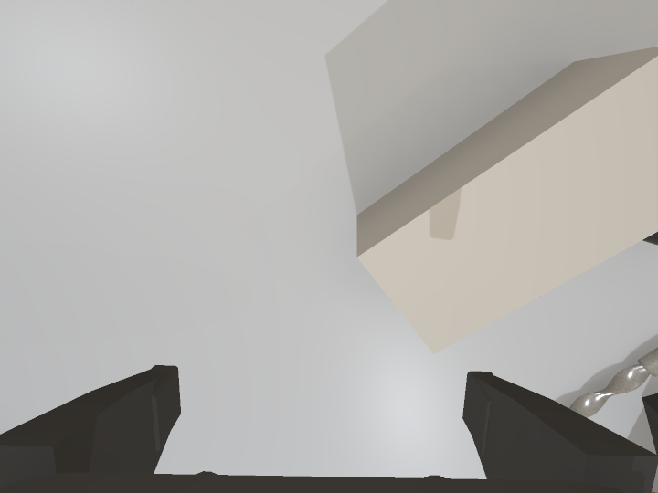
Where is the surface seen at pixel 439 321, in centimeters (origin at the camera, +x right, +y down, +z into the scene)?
(4.1, 2.8, 14.3)

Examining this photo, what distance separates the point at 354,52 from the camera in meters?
0.160

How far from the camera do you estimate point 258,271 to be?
0.657 feet

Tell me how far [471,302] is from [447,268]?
1.7 cm

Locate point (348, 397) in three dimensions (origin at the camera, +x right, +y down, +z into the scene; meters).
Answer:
(0.012, 0.090, 0.226)

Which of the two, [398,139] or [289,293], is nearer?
[398,139]

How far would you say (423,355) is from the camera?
21.2cm

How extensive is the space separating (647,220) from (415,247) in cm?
7.5

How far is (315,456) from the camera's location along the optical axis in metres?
0.245

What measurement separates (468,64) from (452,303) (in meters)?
0.100

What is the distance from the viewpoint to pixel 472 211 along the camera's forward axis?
0.127 metres

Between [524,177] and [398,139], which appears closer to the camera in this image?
[524,177]

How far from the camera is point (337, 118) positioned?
17.0 centimetres

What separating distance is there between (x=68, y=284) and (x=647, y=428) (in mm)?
340

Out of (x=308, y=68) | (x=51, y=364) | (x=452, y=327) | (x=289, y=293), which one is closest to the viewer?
(x=452, y=327)

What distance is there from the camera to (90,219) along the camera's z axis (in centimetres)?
19.6

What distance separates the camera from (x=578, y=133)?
116 mm

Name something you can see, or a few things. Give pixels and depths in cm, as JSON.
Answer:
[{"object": "block", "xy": [522, 201], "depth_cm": 12.4}]
